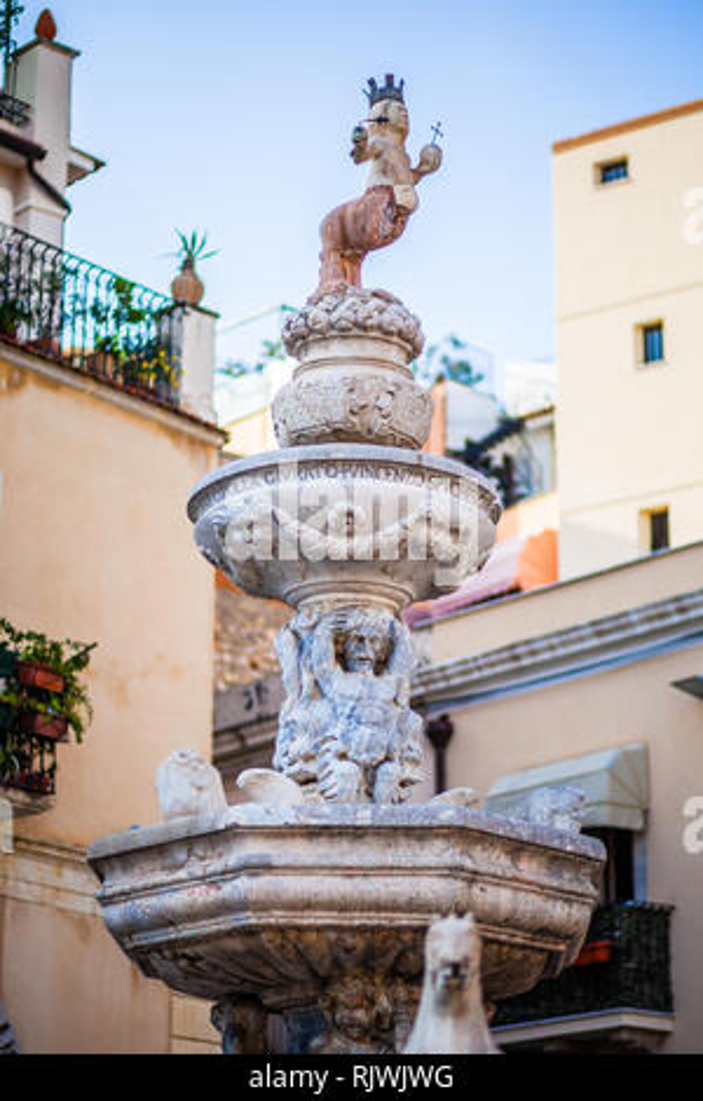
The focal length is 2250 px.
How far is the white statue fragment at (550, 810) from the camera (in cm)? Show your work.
Endpoints: (525, 810), (584, 810)
Real span ≈ 24.9 cm
Span in pixels = 584 - 525 = 59 px
Distance = focal length × real span / span in pixels = 2250 × 24.9 / 59 = 949.6 cm
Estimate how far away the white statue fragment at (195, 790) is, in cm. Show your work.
Endpoints: (155, 786), (223, 786)
Real span ≈ 26.8 cm
Span in pixels = 223 - 155 = 68 px
Distance = focal length × real span / span in pixels = 2250 × 26.8 / 68 = 886.8 cm
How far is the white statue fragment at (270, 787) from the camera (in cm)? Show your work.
Endpoints: (236, 785), (302, 789)
Real span ≈ 26.2 cm
Span in pixels = √((302 - 236)² + (789 - 785)²) = 66 px
Distance = focal length × real span / span in pixels = 2250 × 26.2 / 66 = 893.2 cm
